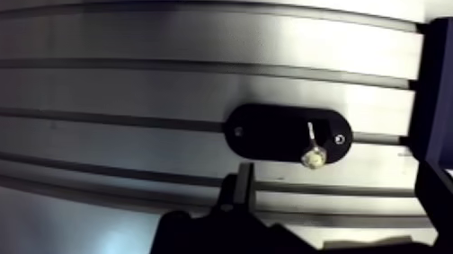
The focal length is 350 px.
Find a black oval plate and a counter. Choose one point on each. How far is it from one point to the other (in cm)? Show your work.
Black oval plate: pixel (261, 130), depth ≈ 27.6 cm
Counter: pixel (213, 39), depth ≈ 26.7 cm
Gap across the image ≈ 8.2 cm
Depth gap = 27.6 − 26.7 = 0.9 cm
Total distance = √(gap across the image² + depth gap²) = √(8.2² + 0.9²) = 8.2 cm
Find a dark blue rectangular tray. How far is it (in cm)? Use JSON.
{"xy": [449, 67], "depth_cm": 24.4}
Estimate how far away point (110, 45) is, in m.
0.27
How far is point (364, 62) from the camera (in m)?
0.27
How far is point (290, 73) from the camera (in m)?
0.28
